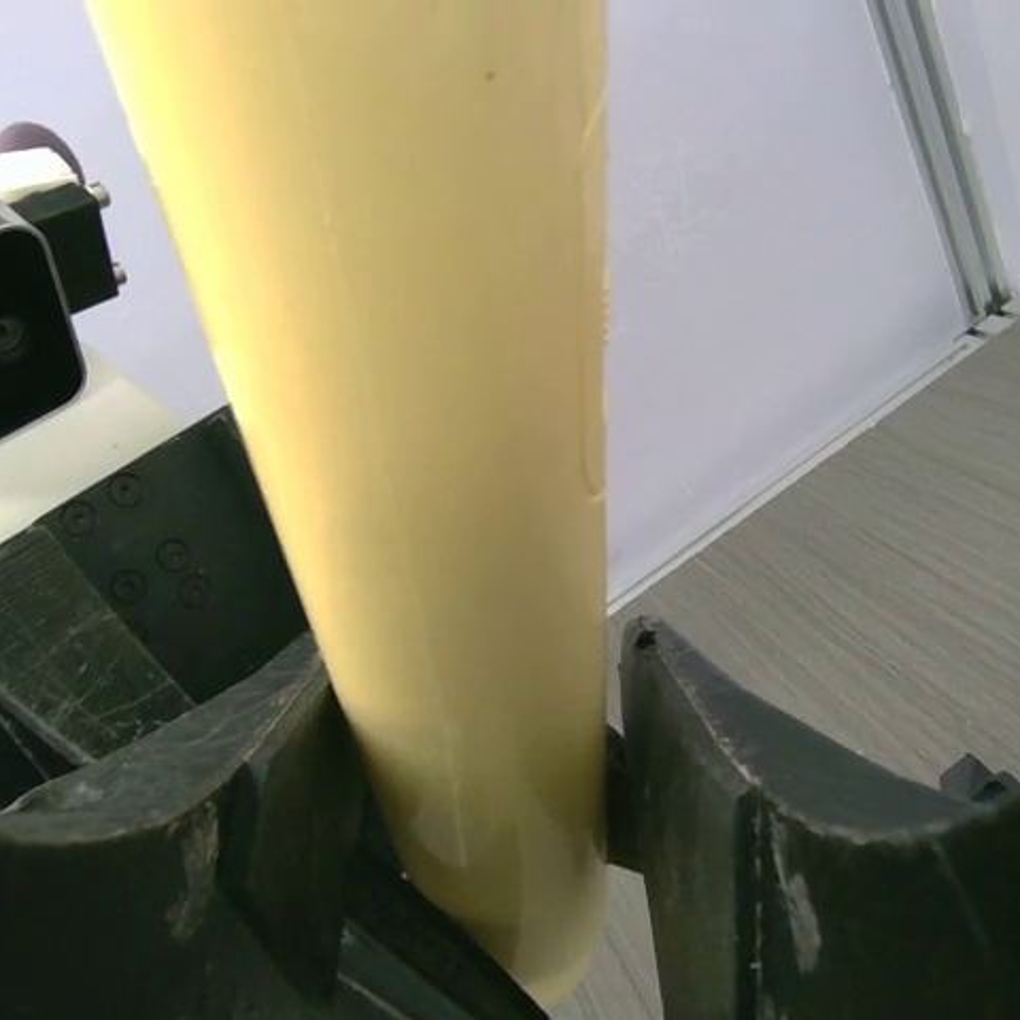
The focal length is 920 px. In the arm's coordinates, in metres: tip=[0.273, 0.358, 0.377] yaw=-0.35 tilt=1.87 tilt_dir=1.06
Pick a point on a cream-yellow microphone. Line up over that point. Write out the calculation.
Cream-yellow microphone: at (370, 132)
Going straight down, the gripper lands: below the image
Gap right in the image ≈ 0.033 m
Gap up in the image ≈ -0.054 m (measured parallel to the ground, though from here the point appears above the landing spot)
Image right, in the arm's axes = (cos(yaw), sin(yaw)) = (cos(-0.35), sin(-0.35)) = (0.939, -0.343)
Image up, in the arm's axes = (-sin(yaw), cos(yaw)) = (0.343, 0.939)
Move = gap right × image right + gap up × image up = 0.033 × (0.939, -0.343) + (-0.054) × (0.343, 0.939) = (0.012, -0.062) m
Goal = tip + move = (0.273, 0.358) + (0.012, -0.062) = (0.285, 0.296) m
Length of the move = √(0.012² + (-0.062)²) = 0.063 m
Lined up to begin with (within 0.02 m)? 0.063 ≥ 0.02, so no
